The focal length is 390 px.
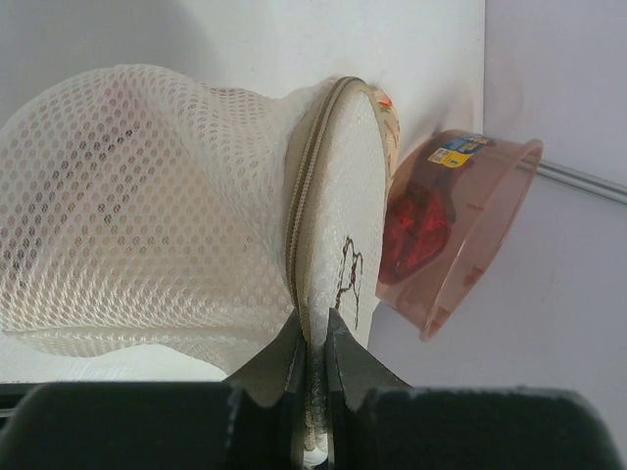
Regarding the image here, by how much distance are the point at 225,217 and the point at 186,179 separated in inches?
0.95

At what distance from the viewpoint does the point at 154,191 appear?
0.548 feet

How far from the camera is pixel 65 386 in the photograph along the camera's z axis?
33 mm

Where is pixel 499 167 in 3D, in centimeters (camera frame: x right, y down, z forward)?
(21.1, -8.4, 43.9)

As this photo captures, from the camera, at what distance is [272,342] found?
0.086m

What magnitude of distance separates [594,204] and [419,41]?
62.2 cm

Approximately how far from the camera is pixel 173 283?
0.173 m

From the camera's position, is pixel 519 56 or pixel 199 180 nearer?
pixel 199 180

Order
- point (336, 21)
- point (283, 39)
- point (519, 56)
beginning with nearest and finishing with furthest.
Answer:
point (283, 39) → point (336, 21) → point (519, 56)

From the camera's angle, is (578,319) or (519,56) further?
(578,319)

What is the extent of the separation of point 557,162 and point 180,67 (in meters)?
0.863

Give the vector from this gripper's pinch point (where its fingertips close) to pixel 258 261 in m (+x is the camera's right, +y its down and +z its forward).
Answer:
(-0.023, -0.008, 0.017)

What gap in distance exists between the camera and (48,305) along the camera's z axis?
181mm

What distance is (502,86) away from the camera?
76.2 cm

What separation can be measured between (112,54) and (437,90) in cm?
47.9

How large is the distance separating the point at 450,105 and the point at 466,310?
1.520 feet

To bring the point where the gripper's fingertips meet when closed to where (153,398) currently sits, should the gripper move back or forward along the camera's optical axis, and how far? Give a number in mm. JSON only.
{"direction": "back", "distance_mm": 118}

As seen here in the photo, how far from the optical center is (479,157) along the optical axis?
0.463 m

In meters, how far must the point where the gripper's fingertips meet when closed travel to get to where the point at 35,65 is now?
0.193

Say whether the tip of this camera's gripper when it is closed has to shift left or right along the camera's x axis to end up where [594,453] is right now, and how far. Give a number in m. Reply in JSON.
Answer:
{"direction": "right", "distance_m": 0.023}

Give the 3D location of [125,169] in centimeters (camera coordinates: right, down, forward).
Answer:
(-8.3, -3.1, 16.6)

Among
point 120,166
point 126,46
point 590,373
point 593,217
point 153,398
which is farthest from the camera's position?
point 593,217

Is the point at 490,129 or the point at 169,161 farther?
the point at 490,129

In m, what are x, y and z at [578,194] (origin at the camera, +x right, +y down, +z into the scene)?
(0.586, -0.105, 0.849)

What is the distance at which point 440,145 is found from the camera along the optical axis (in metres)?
0.512

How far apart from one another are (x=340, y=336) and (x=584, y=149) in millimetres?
903

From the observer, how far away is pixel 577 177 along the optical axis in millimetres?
847
